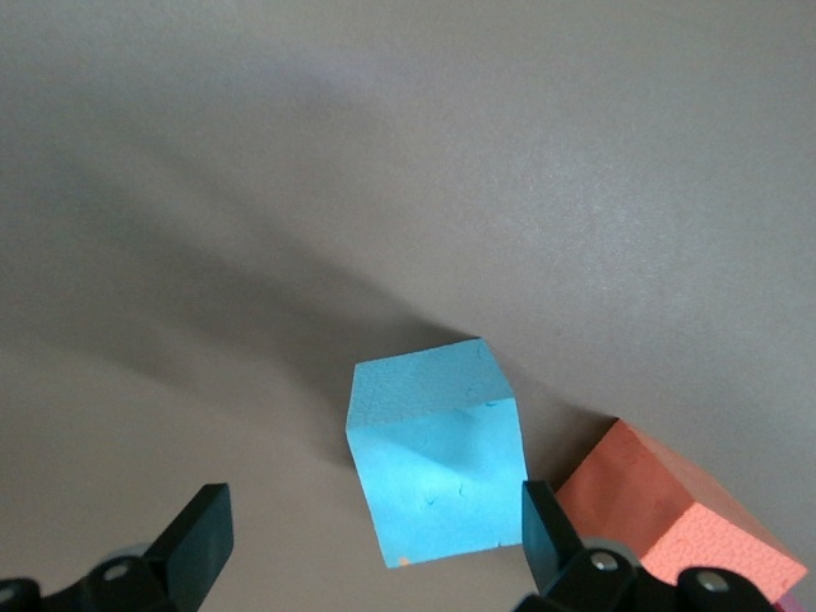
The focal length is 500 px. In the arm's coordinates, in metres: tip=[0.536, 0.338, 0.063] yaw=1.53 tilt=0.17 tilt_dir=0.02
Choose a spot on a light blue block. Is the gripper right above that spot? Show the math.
Light blue block: at (431, 426)
Where the gripper would land: (379, 474)
Gap right in the picture ≈ 0.018 m
Gap up in the picture ≈ 0.018 m
Picture right, in the arm's axes = (cos(yaw), sin(yaw)) = (cos(1.53), sin(1.53)) = (0.041, 0.999)
Picture up, in the arm's axes = (-sin(yaw), cos(yaw)) = (-0.999, 0.041)
Move = gap right * picture right + gap up * picture up = 0.018 * (0.041, 0.999) + 0.018 * (-0.999, 0.041) = (-0.017, 0.019) m
Target = tip + move = (0.536, 0.338) + (-0.017, 0.019) = (0.519, 0.357) m
Distance to move = sqrt((-0.017)^2 + 0.019^2) = 0.025 m
Lined up (within 0.02 m)? 0.025 >= 0.02, so no
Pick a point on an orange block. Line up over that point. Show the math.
Orange block: at (635, 494)
Where the gripper would land: (379, 474)
Gap right in the picture ≈ 0.103 m
Gap up in the picture ≈ -0.028 m
Picture right, in the arm's axes = (cos(yaw), sin(yaw)) = (cos(1.53), sin(1.53)) = (0.041, 0.999)
Picture up, in the arm's axes = (-sin(yaw), cos(yaw)) = (-0.999, 0.041)
Move = gap right * picture right + gap up * picture up = 0.103 * (0.041, 0.999) + (-0.028) * (-0.999, 0.041) = (0.032, 0.102) m
Target = tip + move = (0.536, 0.338) + (0.032, 0.102) = (0.568, 0.440) m
Distance to move = sqrt(0.032^2 + 0.102^2) = 0.107 m
Already lined up (within 0.02 m)? 0.107 >= 0.02, so no
